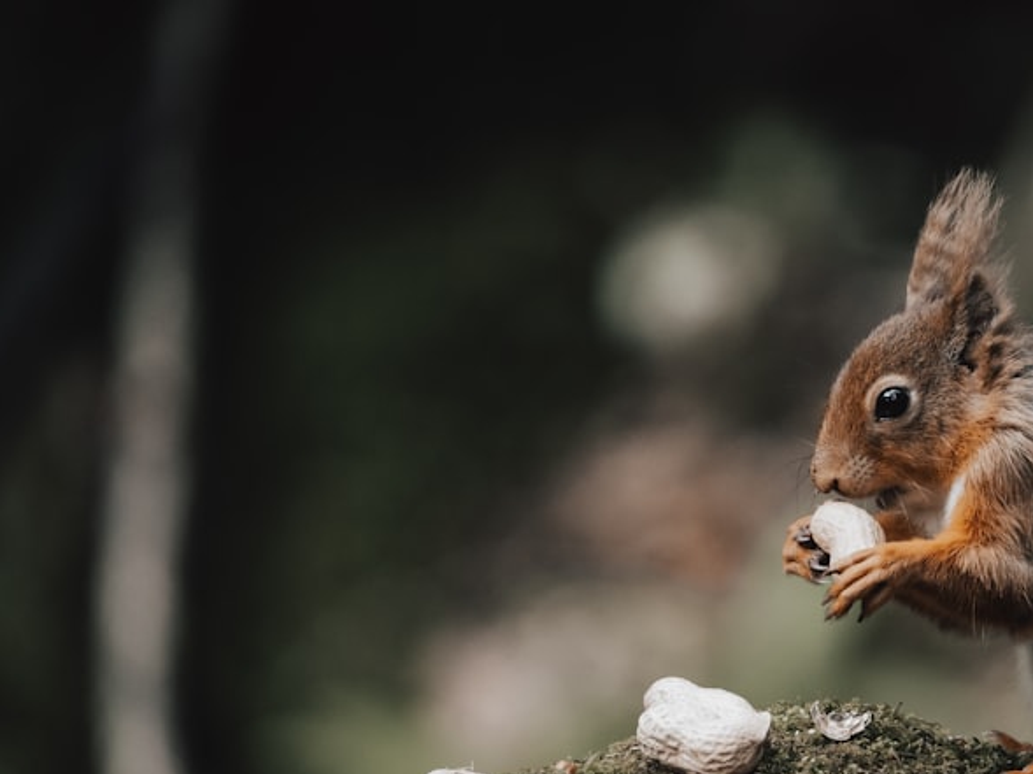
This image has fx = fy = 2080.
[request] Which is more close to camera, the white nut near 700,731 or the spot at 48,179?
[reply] The white nut near 700,731.
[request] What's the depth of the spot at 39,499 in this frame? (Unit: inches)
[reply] About 31.2 inches.
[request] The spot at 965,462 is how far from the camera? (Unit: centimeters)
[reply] About 56.9 centimeters.
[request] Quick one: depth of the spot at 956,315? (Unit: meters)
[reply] About 0.580 meters.
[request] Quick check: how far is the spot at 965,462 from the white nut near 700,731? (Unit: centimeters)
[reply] About 11.1 centimeters.
